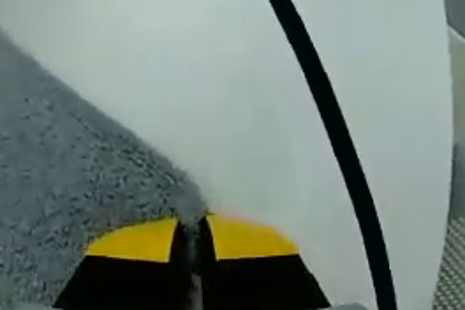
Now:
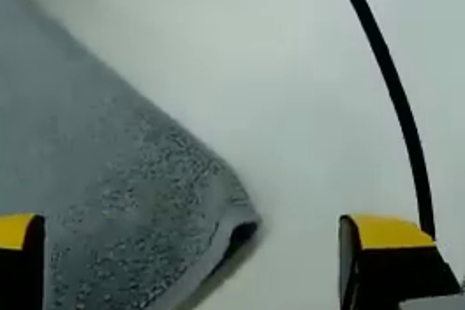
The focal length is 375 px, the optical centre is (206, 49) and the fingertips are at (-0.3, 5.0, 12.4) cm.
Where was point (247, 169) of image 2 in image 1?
[192, 171]
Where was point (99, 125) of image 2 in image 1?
[32, 135]
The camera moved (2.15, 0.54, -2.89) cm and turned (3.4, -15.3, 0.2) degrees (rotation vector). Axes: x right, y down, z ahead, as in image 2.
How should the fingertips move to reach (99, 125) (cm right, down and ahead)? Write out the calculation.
Match in image 1: (32, 135)
Lens distortion: too large to triangulate
Estimated depth ≈ 17.7 cm
Right of the camera ≈ -5.3 cm
Down from the camera ≈ 3.8 cm
From the fingertips = (right, down, depth) - fingertips = (-5.3, 3.8, 17.7) - (-0.3, 5.0, 12.4) = (-5.0, -1.2, 5.3) cm
Is that point where the fingertips would close? no
